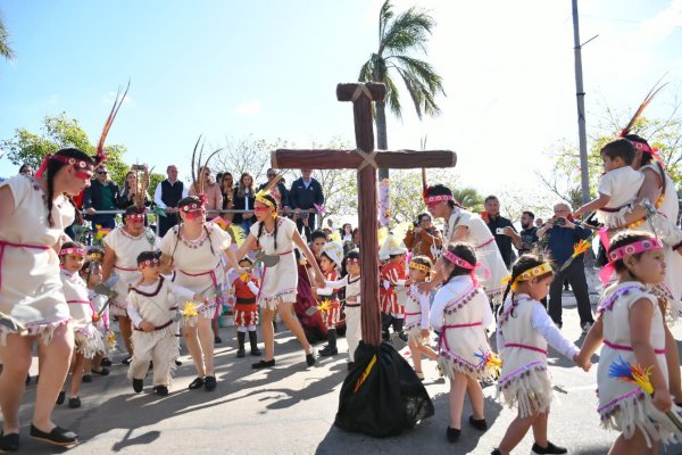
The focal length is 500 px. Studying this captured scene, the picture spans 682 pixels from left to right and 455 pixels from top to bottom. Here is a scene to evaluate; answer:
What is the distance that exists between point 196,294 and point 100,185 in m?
4.72

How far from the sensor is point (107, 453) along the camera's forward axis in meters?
3.43

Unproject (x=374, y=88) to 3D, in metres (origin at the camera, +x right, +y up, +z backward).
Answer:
(0.26, 1.07, -3.88)

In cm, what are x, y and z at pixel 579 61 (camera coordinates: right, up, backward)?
(605, 420, -1277)

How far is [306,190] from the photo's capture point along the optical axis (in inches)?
415

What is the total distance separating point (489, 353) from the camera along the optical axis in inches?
143

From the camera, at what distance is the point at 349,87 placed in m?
3.82

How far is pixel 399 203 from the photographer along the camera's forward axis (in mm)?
35594

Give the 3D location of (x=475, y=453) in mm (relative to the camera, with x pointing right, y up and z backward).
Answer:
(858, -1437, -3201)

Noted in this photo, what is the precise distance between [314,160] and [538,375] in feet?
6.85

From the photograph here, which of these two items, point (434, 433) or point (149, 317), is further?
point (149, 317)

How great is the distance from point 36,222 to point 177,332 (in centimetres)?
216

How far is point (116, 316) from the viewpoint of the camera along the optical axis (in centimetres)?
622

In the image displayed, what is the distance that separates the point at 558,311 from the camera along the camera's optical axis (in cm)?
714

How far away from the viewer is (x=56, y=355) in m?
3.47

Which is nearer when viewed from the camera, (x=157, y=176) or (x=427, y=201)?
(x=427, y=201)

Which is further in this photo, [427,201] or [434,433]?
[427,201]

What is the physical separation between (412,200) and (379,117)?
58.7 feet

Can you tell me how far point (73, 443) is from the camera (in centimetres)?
351

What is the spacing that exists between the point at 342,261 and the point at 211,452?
5.56m

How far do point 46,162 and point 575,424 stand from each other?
4242 mm

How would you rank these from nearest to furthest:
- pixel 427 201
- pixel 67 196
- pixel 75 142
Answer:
pixel 67 196, pixel 427 201, pixel 75 142

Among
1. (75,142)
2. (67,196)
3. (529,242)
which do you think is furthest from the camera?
(75,142)
